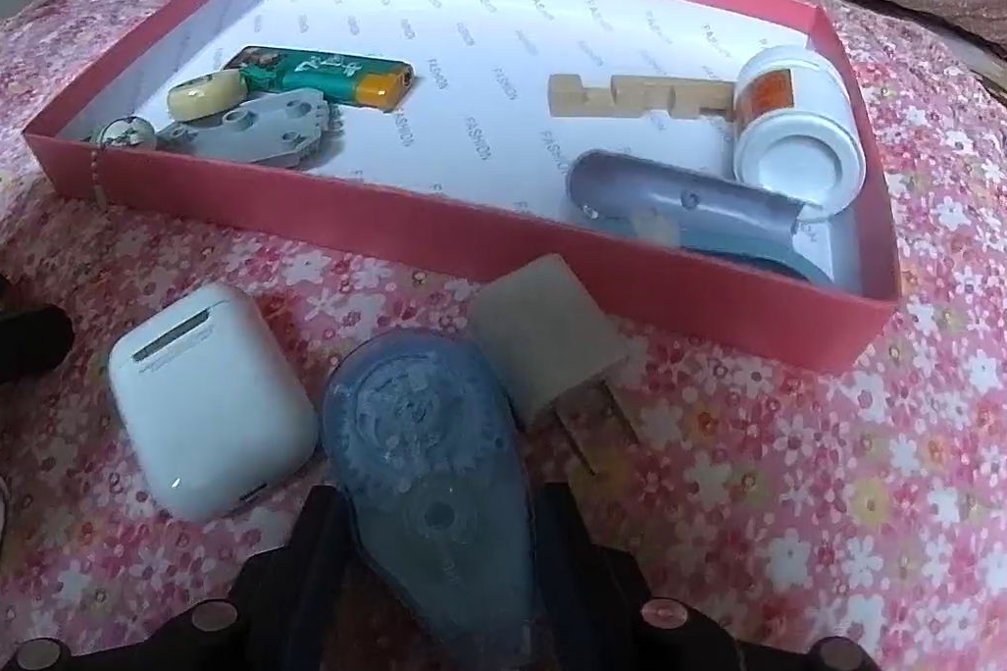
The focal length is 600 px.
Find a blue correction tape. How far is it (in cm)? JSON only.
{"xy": [418, 420], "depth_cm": 12.2}
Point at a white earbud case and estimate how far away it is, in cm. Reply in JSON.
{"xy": [216, 411], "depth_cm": 12.3}
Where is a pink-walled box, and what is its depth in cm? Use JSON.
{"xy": [559, 3], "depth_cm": 23.9}
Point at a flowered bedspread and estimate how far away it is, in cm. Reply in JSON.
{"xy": [881, 530], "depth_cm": 11.0}
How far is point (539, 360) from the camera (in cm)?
11.9
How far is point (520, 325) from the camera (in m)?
0.122
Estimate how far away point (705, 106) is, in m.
0.186
